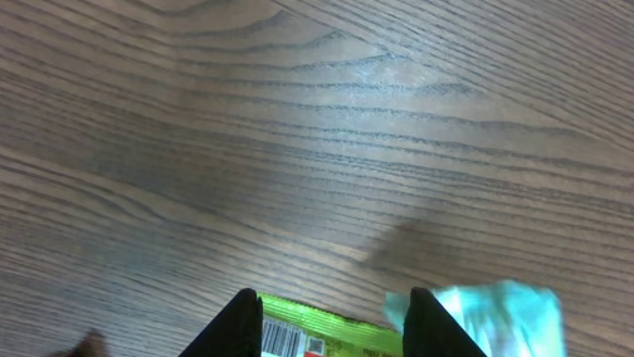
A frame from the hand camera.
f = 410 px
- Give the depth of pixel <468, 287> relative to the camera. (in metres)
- 0.272m
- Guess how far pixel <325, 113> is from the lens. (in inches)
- 9.3in
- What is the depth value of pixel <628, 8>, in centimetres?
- 24.2cm
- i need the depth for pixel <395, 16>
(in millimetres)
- 229mm
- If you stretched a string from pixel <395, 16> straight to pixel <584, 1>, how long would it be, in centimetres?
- 11.8cm
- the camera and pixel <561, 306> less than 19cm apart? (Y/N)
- N
